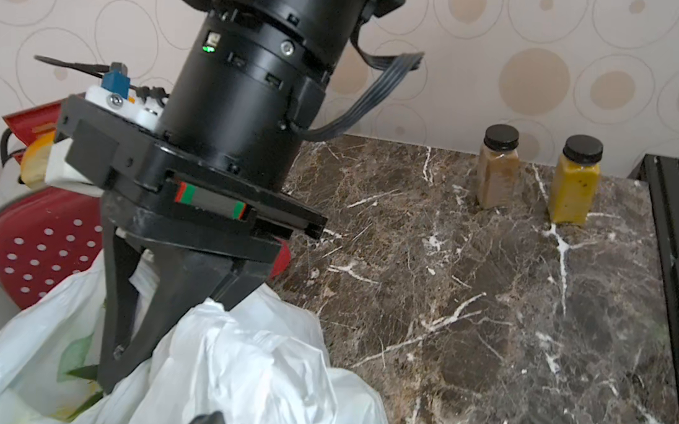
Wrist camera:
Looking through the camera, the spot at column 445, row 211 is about 58.6 centimeters away.
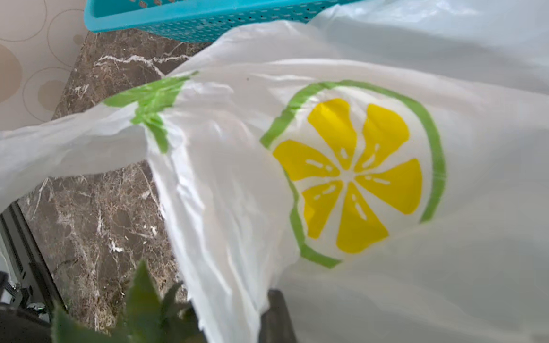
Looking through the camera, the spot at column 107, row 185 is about 40.9 centimeters away.
